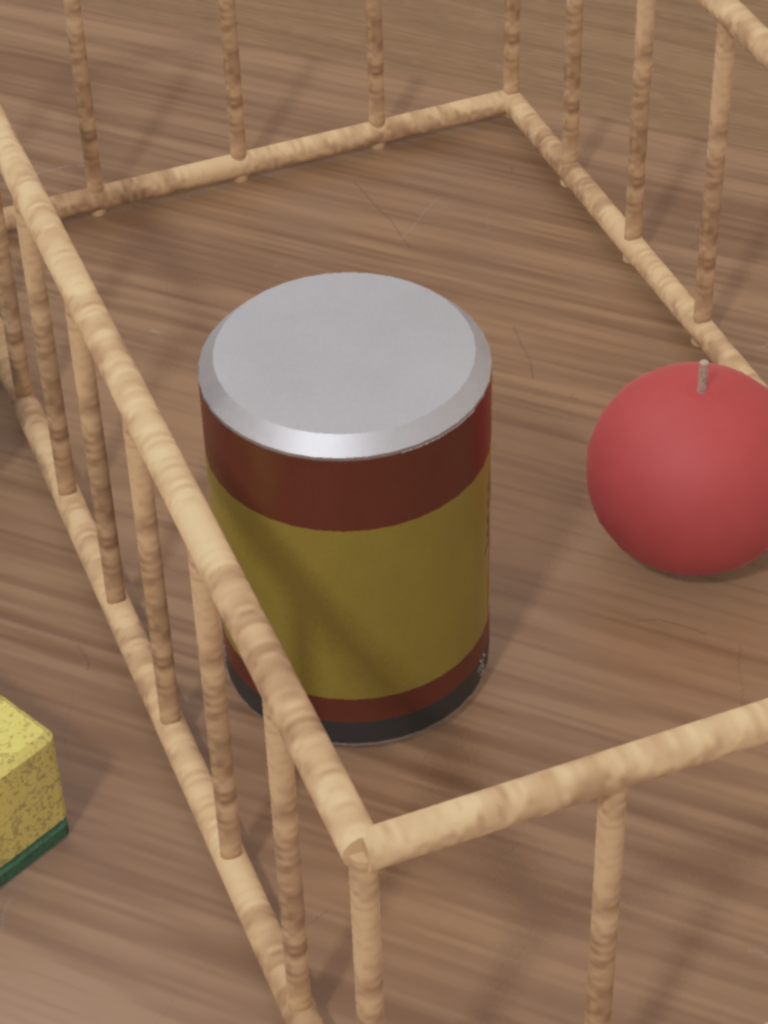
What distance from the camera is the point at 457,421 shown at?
56.2 centimetres

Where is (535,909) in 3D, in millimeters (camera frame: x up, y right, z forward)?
(-101, 38, 584)

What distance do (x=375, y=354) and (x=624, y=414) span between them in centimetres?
10.2

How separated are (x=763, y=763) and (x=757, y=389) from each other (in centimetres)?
10.7

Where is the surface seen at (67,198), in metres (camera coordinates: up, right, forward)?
(0.110, -0.111, 0.810)

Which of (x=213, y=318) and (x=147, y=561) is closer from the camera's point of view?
(x=147, y=561)

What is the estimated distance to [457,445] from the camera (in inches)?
22.32

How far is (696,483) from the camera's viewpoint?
0.63 meters

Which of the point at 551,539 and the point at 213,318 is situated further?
the point at 213,318

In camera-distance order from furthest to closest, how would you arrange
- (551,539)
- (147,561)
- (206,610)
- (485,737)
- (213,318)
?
1. (213,318)
2. (551,539)
3. (485,737)
4. (147,561)
5. (206,610)

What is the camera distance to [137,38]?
90.9 cm

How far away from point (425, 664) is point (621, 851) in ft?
0.48

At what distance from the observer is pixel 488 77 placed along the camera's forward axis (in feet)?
8.18

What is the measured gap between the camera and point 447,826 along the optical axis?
0.44m

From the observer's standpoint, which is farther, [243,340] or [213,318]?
[213,318]

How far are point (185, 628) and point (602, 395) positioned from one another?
163 millimetres

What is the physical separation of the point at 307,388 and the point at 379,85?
289mm

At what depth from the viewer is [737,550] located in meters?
0.65

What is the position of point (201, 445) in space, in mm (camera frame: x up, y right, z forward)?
(21, -57, 723)

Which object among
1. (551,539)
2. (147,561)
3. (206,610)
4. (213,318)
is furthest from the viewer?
(213,318)

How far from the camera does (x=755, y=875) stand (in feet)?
1.94

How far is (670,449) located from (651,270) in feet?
0.49

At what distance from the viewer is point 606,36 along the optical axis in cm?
255.0
